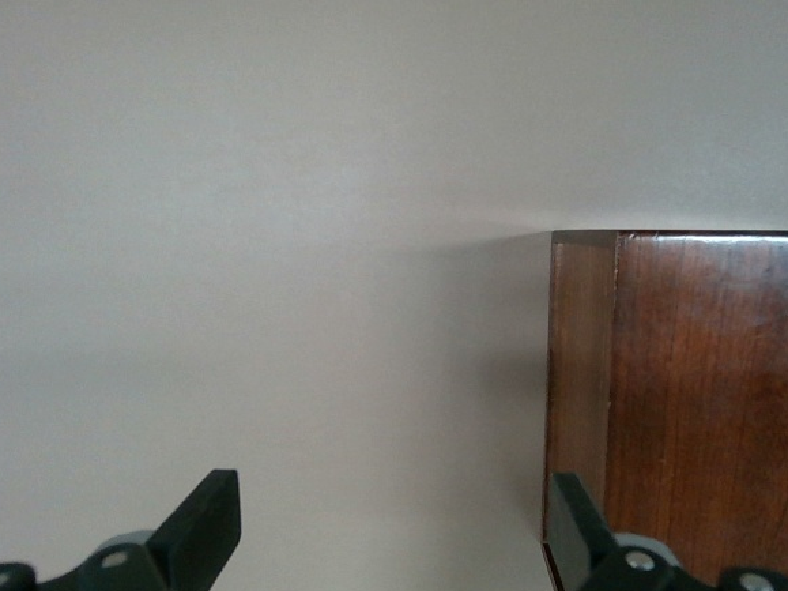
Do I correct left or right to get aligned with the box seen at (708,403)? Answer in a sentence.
To line up with the box seen at (708,403), the gripper must shift right.

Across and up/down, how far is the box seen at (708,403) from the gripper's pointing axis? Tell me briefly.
Move 19.4 centimeters to the right and 2.1 centimeters down.

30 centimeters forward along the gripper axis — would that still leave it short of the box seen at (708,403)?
No.

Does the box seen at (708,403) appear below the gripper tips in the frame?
No.

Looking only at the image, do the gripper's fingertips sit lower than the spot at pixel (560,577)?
No.

